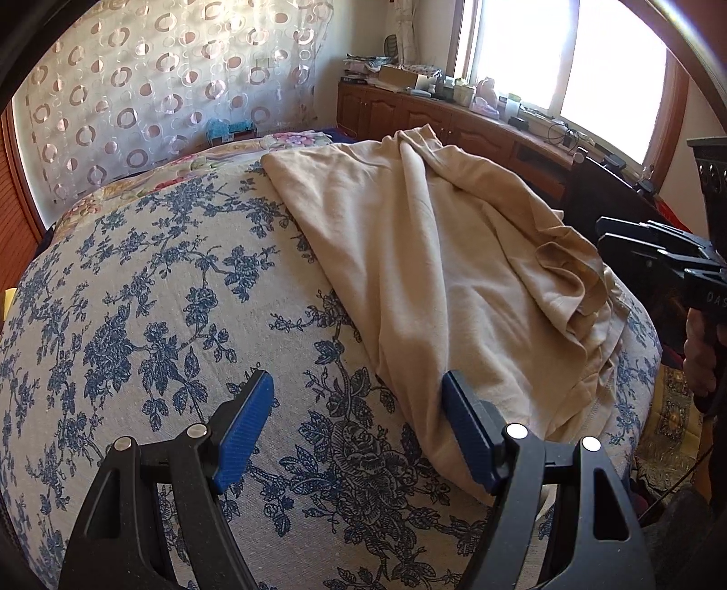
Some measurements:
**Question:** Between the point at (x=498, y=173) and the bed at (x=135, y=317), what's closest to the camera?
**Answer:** bed at (x=135, y=317)

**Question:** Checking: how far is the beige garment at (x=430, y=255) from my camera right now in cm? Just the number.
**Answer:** 16.4

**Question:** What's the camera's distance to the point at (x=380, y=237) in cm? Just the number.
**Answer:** 18.8

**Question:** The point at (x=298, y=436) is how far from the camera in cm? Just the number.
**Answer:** 11.4

